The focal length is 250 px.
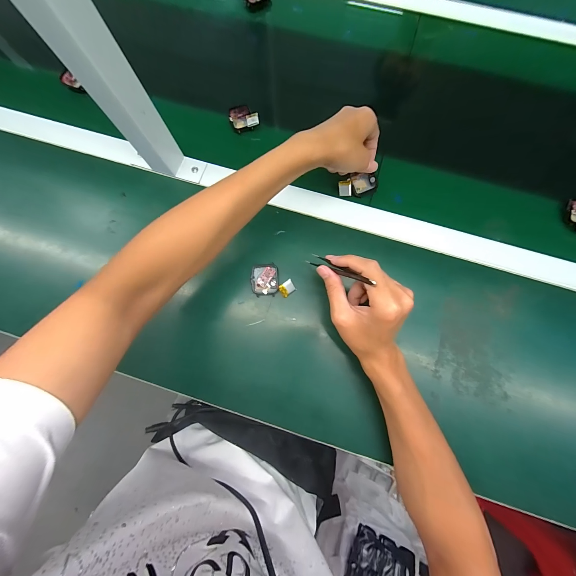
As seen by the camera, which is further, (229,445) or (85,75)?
(229,445)

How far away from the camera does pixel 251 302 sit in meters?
0.36

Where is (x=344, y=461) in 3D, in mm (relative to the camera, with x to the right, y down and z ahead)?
(174, 535, 773)

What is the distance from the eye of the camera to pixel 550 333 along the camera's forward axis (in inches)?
13.99

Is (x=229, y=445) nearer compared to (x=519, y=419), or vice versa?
(x=519, y=419)

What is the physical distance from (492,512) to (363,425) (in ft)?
2.70

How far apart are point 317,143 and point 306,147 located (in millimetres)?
14

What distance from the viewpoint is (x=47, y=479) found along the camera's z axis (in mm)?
157

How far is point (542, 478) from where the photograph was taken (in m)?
0.31

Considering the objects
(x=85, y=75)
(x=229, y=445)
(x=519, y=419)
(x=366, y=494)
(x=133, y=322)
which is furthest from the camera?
(x=366, y=494)

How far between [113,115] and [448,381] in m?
0.53

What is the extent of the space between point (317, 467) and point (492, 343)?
13.07 inches

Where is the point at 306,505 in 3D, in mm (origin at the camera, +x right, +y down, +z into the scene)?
(30, 355, 409)

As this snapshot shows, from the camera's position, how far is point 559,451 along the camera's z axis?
0.32 meters

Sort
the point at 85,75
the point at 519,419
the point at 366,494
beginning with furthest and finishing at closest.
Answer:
the point at 366,494 > the point at 519,419 > the point at 85,75

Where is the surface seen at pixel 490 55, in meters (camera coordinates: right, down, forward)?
(0.418, -0.477, 0.516)

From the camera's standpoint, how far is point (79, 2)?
0.693 feet

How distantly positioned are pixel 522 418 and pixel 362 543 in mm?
499

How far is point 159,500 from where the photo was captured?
0.767 feet

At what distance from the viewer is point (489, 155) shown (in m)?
1.09

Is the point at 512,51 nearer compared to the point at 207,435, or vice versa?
the point at 207,435

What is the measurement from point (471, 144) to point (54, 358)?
1.53m

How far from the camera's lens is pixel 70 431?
16.6 cm
